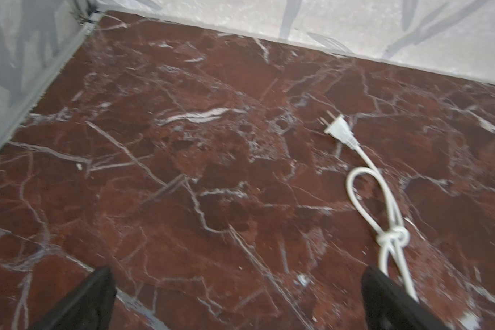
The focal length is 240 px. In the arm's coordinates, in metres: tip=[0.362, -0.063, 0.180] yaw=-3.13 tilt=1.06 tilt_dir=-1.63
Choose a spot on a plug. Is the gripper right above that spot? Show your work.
Plug: at (337, 129)
Spot straight below the gripper: (215, 305)
Error right in the image ≈ 0.155 m
Error up in the image ≈ 0.190 m
Image right, in the arm's axes = (cos(yaw), sin(yaw)) = (cos(-3.13), sin(-3.13)) = (-1.000, -0.012)
Image up, in the arm's axes = (-sin(yaw), cos(yaw)) = (0.012, -1.000)
Move = error right × image right + error up × image up = 0.155 × (-1.000, -0.012) + 0.190 × (0.012, -1.000) = (-0.153, -0.192) m
New position = tip + move = (0.362, -0.063) + (-0.153, -0.192) = (0.209, -0.255) m
Length of the move = √((-0.153)² + (-0.192)²) = 0.246 m
Lined up (within 0.02 m)? 0.246 ≥ 0.02, so no
